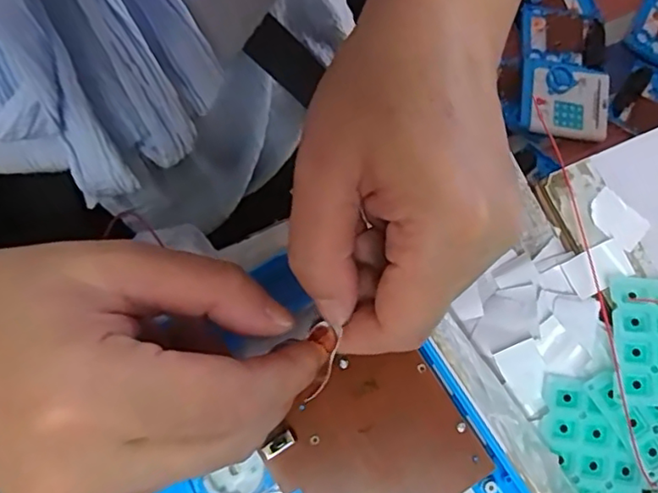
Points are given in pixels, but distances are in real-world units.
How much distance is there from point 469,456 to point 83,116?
0.190m

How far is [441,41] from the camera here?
0.624 ft

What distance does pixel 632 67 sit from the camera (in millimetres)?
1023

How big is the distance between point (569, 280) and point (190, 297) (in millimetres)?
175

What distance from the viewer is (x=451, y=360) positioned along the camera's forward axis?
0.773ft

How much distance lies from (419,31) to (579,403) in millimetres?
174

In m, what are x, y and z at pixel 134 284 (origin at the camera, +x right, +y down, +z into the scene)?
(-0.056, 0.012, 0.187)

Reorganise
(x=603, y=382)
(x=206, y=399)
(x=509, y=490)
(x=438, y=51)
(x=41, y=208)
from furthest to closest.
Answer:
(x=41, y=208) → (x=603, y=382) → (x=509, y=490) → (x=438, y=51) → (x=206, y=399)

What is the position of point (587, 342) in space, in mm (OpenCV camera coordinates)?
(121, 45, 255)

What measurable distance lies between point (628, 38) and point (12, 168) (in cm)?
108.3

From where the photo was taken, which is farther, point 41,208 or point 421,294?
point 41,208

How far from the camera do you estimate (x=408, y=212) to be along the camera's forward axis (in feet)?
0.572

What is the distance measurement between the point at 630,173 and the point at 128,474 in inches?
9.99

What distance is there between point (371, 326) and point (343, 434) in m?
0.060

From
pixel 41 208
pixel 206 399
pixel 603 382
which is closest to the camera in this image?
pixel 206 399

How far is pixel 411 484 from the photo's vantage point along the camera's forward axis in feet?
0.731

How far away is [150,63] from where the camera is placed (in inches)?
8.41

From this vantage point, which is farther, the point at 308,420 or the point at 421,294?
the point at 308,420

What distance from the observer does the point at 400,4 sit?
193mm

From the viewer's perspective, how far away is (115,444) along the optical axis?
15.9cm

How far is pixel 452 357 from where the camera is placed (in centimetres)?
23.6

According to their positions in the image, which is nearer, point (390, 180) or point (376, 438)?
point (390, 180)

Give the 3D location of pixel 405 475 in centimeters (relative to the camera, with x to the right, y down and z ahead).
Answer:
(3.1, 9.1, 22.4)
